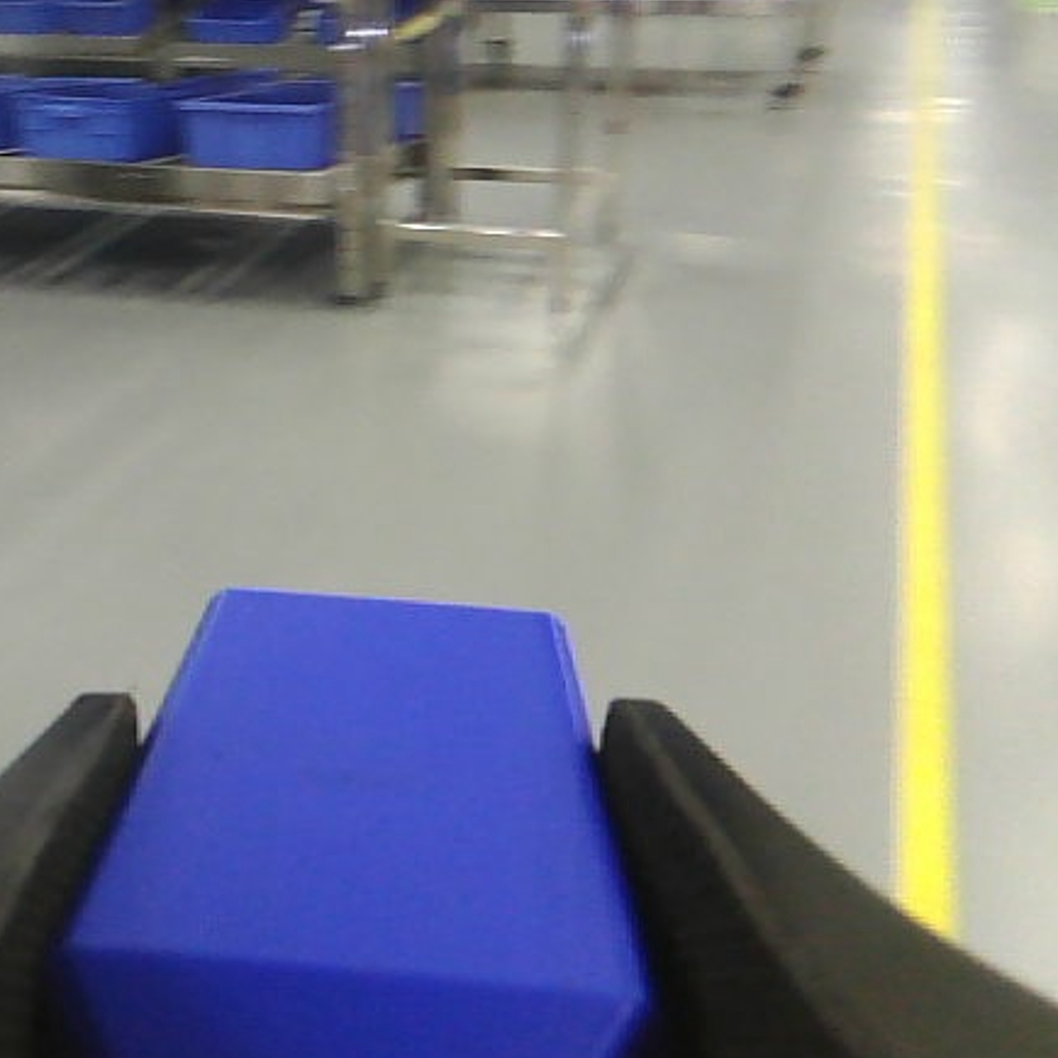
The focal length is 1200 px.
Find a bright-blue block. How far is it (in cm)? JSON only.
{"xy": [357, 900], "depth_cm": 9.1}
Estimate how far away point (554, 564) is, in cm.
197.0
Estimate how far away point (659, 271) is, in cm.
316.4
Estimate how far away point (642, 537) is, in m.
2.032
